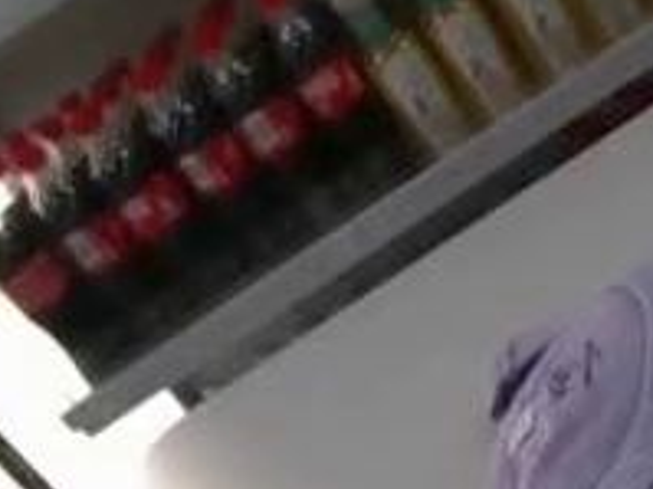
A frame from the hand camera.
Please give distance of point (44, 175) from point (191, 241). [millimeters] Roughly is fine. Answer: approx. 156 mm
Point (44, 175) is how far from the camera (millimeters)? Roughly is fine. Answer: approx. 1188 mm
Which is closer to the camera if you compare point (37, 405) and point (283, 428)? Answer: point (283, 428)
